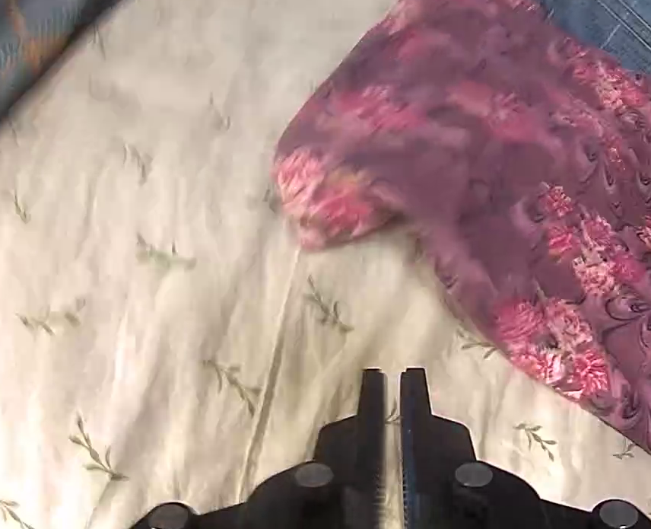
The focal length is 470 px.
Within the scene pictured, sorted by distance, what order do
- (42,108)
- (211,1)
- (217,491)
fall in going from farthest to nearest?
1. (211,1)
2. (42,108)
3. (217,491)

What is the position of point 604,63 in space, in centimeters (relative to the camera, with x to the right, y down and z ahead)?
(21.9, -16.4, 30.3)

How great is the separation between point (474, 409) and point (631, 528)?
0.131m

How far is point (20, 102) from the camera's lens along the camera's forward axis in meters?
0.190

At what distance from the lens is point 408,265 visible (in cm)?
20.2

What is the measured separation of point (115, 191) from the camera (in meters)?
0.186

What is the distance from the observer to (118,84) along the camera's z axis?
210 millimetres

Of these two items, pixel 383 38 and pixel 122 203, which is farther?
pixel 383 38

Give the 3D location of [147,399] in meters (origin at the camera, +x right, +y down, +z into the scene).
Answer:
(-0.065, 0.048, 0.156)

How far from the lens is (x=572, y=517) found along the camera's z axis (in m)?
0.065

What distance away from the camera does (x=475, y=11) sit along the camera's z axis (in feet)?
0.931

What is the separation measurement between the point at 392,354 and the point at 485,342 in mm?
46

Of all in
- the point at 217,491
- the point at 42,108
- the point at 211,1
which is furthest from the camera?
the point at 211,1

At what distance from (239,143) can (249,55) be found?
0.205 feet

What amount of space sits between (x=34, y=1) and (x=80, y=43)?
0.041 meters

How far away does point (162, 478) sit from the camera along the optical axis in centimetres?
14.6

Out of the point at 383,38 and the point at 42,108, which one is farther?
the point at 383,38

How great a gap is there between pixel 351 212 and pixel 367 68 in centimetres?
9.3

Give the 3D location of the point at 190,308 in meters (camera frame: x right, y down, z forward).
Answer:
(-0.052, 0.017, 0.175)

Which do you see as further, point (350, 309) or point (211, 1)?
point (211, 1)

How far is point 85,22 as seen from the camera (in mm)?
220

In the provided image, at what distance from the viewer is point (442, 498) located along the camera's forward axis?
76mm

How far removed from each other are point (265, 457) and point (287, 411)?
0.020 m
